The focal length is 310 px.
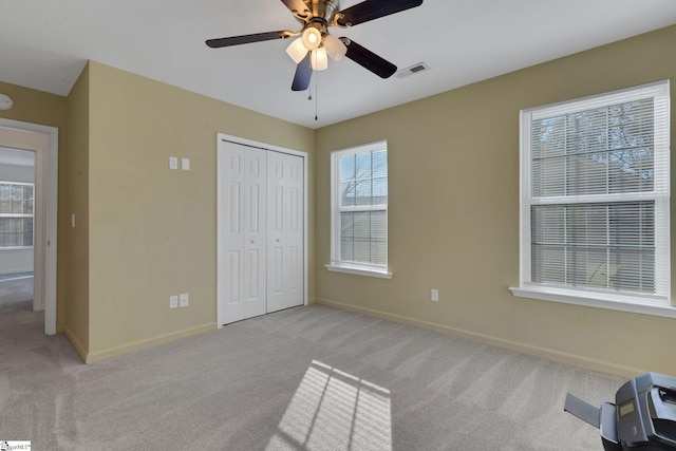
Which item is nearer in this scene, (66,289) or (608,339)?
(608,339)

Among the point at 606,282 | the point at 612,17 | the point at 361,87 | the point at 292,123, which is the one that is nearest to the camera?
the point at 612,17

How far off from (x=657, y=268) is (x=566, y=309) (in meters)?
0.67

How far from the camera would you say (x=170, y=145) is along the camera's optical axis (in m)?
3.18

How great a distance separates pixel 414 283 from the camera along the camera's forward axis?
142 inches

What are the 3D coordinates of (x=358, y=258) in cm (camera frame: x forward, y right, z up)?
(429, 28, -45)

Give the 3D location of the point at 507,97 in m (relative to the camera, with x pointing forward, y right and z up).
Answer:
(2.94, 1.59, 1.20)

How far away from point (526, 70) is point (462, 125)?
2.26 feet

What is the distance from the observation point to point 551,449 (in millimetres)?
1657

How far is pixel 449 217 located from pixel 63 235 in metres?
4.16

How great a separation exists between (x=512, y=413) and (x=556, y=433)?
24cm

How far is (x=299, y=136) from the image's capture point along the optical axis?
4496mm

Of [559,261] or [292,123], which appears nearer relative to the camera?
[559,261]

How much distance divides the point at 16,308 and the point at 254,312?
3456 millimetres

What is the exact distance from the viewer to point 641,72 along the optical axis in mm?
2350

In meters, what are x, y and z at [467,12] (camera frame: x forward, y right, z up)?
(2.09, 0.86, 1.42)

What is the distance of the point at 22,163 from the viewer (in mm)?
7047

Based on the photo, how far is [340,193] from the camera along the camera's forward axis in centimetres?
449

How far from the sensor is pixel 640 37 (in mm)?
2344

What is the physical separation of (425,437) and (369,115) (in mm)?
3465

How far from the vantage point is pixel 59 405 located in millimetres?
2051

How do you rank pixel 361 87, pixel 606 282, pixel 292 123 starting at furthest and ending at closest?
1. pixel 292 123
2. pixel 361 87
3. pixel 606 282
